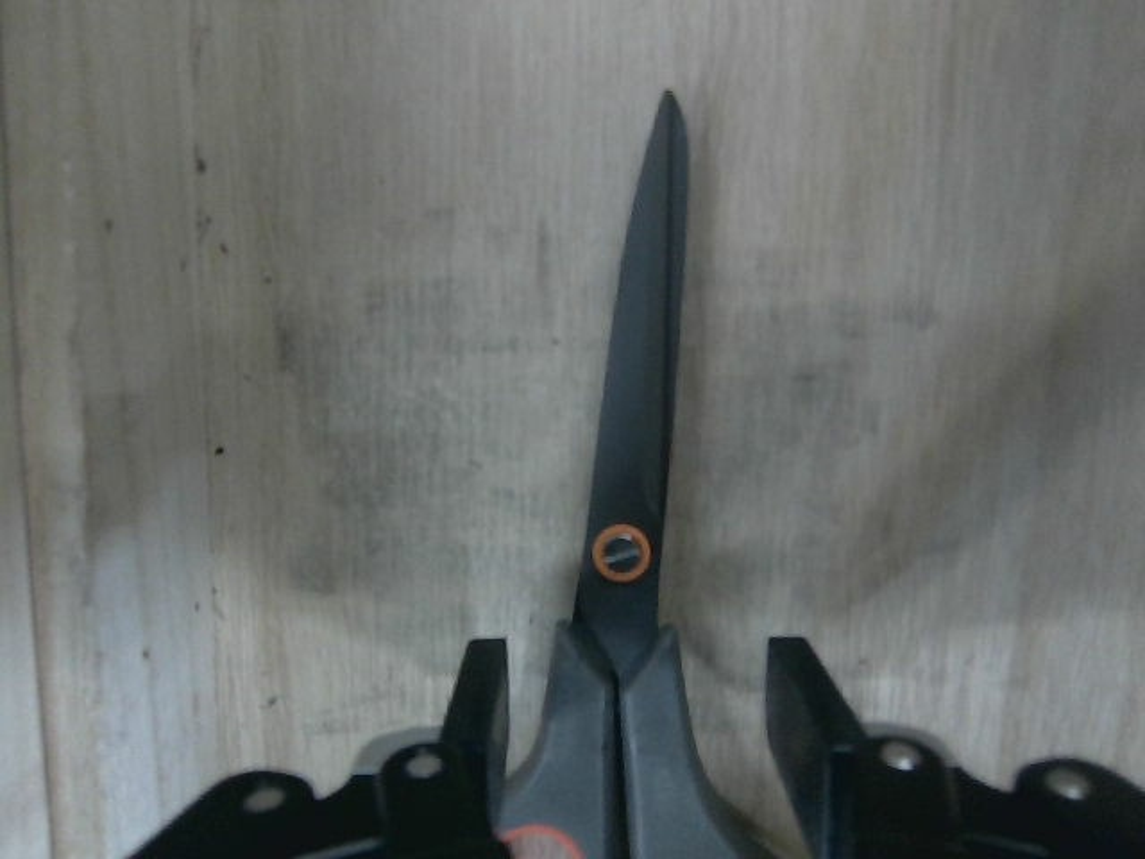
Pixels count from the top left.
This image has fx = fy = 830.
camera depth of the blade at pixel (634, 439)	14 cm
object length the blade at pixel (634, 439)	10 cm
